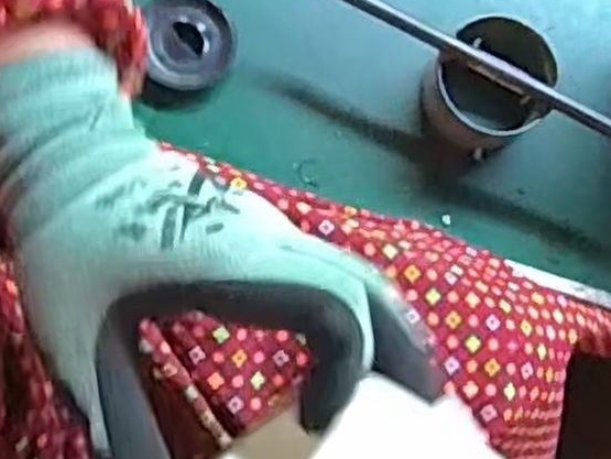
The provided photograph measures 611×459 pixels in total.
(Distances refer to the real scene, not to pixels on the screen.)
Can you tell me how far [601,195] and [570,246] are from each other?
1.52 inches

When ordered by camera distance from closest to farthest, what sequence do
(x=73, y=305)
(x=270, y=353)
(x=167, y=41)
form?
(x=73, y=305), (x=270, y=353), (x=167, y=41)

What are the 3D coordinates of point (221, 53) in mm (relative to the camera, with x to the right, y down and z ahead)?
(-52, -111, 554)

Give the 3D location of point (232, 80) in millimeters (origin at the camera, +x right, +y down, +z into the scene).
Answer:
(-47, -96, 570)

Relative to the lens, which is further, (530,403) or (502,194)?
(502,194)

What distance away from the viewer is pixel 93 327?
284mm

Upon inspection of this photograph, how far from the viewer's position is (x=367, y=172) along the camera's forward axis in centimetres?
57.6

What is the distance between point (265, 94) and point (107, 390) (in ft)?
1.056

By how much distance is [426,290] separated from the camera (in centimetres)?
45.3

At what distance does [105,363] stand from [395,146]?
1.084ft

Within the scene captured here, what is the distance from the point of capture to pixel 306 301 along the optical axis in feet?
0.907

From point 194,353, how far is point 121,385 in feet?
0.501

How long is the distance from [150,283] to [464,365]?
0.721 feet

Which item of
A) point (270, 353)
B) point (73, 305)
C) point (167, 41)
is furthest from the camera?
point (167, 41)

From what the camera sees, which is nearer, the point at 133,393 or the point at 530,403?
the point at 133,393

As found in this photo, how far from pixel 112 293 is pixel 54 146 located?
0.189 ft

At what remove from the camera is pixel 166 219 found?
28.8cm

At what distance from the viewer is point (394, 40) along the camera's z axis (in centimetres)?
56.8

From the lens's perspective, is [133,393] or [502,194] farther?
[502,194]

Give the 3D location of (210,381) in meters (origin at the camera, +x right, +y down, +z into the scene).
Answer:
(-0.046, 0.075, 0.440)

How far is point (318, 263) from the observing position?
11.43 inches

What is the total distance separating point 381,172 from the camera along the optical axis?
1.887 feet

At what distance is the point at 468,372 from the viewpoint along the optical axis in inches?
17.68
